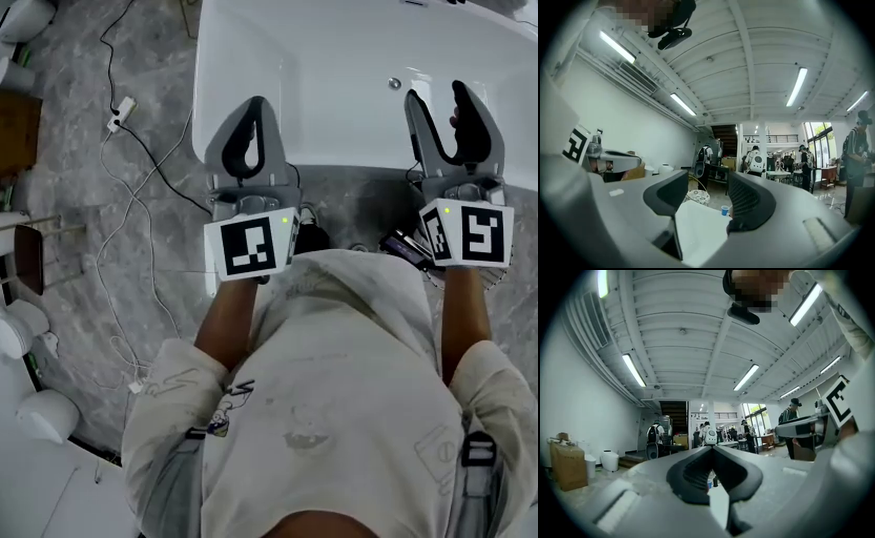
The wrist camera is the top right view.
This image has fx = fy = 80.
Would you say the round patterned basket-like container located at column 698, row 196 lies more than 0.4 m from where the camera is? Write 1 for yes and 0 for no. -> 1
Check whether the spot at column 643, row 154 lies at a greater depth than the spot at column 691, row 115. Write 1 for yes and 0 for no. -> 0
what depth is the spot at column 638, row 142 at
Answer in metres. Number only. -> 2.10
